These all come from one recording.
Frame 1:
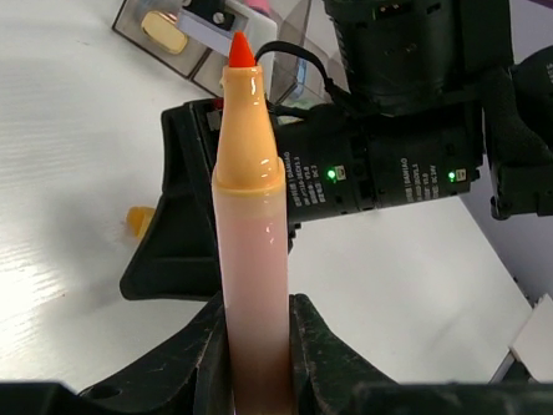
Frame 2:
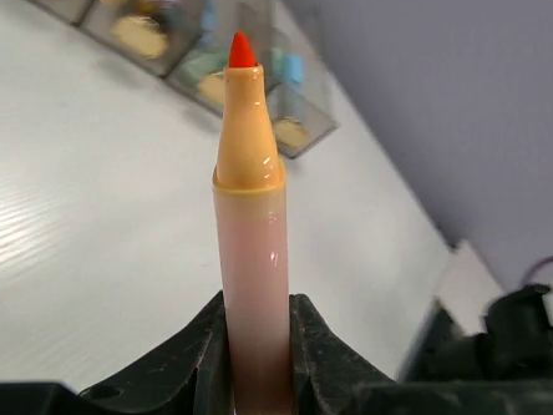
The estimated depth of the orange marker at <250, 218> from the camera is 9.3 cm.
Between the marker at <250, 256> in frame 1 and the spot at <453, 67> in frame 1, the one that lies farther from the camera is the spot at <453, 67> in frame 1.
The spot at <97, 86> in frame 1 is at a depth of 39.4 cm.
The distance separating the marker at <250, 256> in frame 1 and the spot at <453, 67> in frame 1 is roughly 15.8 cm.
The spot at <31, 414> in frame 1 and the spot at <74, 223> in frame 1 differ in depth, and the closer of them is the spot at <31, 414> in frame 1.
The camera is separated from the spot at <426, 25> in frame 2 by 68.0 cm.
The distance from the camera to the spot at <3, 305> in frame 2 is 25.8 cm.
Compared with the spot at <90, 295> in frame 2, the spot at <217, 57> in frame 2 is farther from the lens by 14.0 cm.
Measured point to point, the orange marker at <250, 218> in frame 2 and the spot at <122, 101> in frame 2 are 33.8 cm apart.
